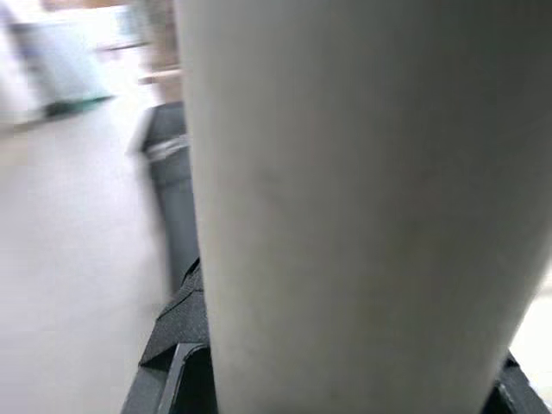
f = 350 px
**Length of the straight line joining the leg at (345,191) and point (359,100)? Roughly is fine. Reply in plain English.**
The vector from the leg at (345,191) to point (359,100) has a length of 1 cm.

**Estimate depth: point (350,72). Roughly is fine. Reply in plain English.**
Along the camera's viewing axis, point (350,72) is 4 cm out.

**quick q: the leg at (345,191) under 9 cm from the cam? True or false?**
True

